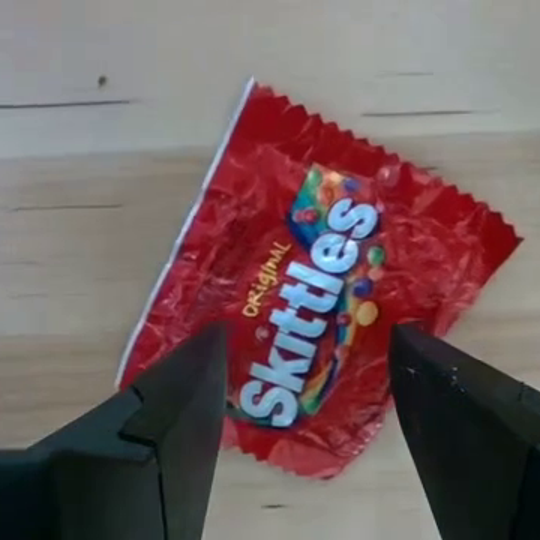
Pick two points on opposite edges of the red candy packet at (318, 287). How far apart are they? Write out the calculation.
Physical span ≈ 8.1 cm
Edge pixels: (234, 447), (390, 153)
Apparent span = √((390 − 234)² + (447 − 153)²) = 333 px
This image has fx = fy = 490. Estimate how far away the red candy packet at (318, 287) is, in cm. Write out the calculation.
Depth = focal length × physical span ÷ apparent span = 490 × 8.1 ÷ 333 = 11.9 cm
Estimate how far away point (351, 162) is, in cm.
10.6
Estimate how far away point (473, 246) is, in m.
0.110
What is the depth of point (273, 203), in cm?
10.8
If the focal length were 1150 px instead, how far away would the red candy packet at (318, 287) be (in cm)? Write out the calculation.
Depth = focal length × physical span ÷ apparent span = 1150 × 8.1 ÷ 333 = 28.0 cm
